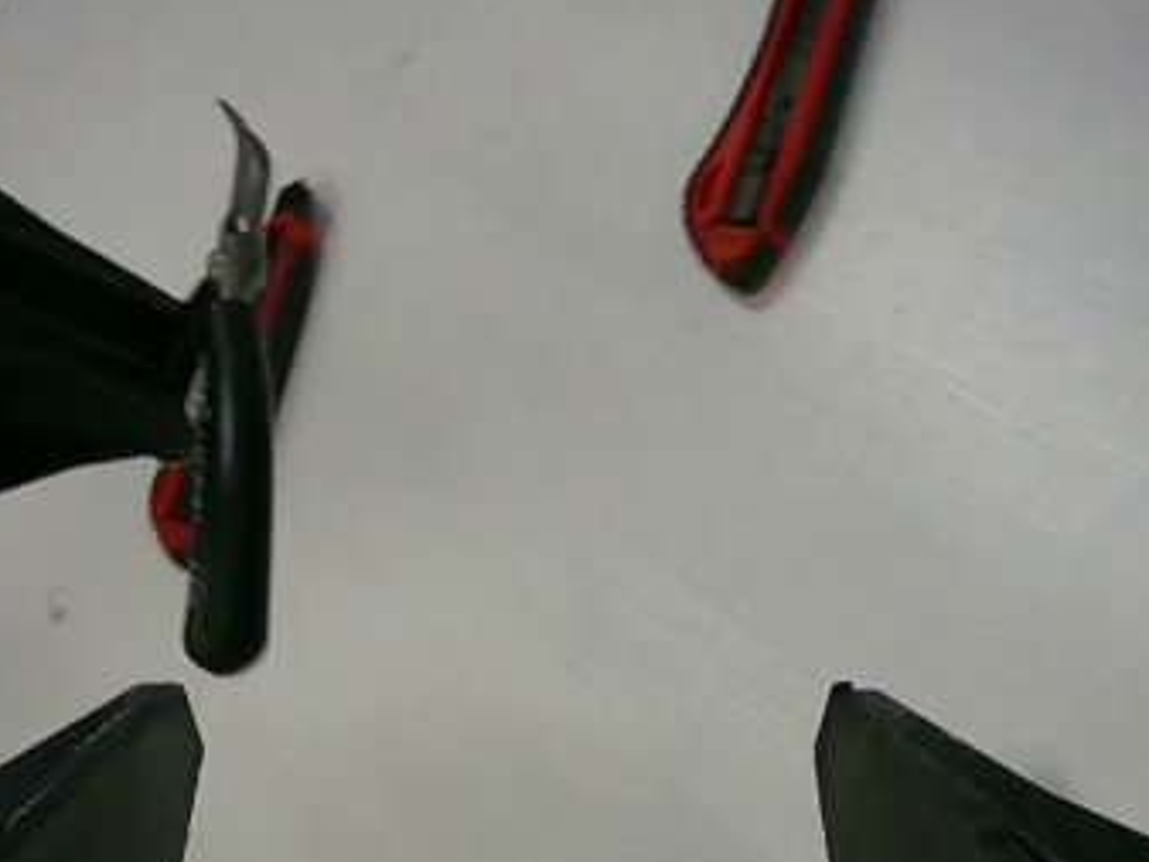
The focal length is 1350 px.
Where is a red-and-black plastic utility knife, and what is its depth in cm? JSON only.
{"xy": [751, 192], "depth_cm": 42.7}
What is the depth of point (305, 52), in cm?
57.0
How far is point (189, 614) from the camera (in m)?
0.21
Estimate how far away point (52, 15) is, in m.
0.67
